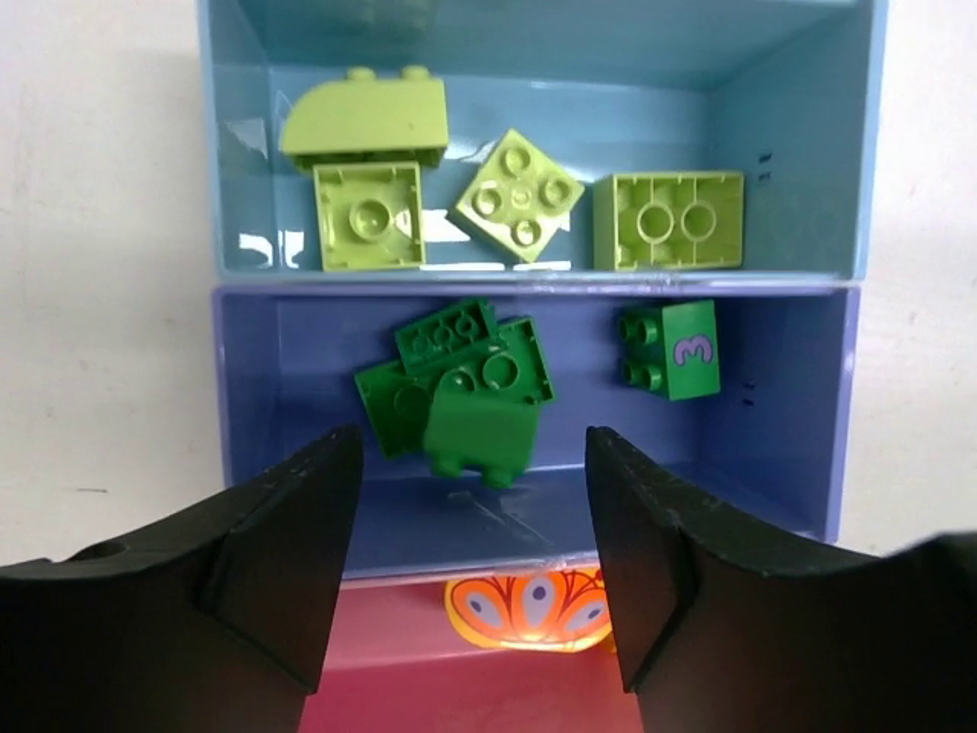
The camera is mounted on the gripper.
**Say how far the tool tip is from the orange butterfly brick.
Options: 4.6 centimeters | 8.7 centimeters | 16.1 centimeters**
8.7 centimeters

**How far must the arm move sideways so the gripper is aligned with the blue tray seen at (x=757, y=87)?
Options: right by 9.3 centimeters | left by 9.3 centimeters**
right by 9.3 centimeters

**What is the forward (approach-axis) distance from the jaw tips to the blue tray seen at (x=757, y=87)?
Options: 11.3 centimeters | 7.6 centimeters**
11.3 centimeters

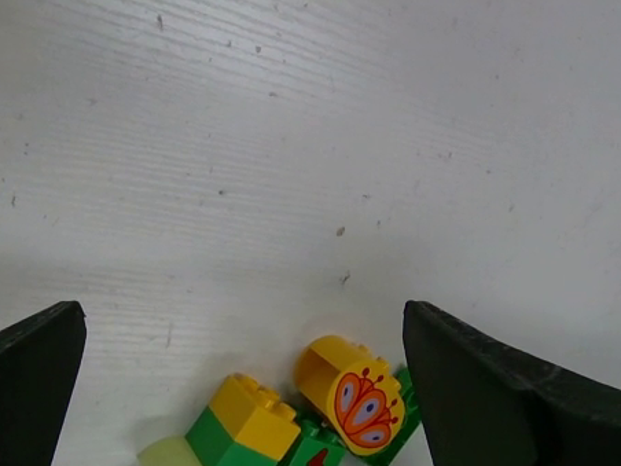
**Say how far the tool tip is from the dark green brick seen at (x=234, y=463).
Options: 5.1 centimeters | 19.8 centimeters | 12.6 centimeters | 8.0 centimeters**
12.6 centimeters

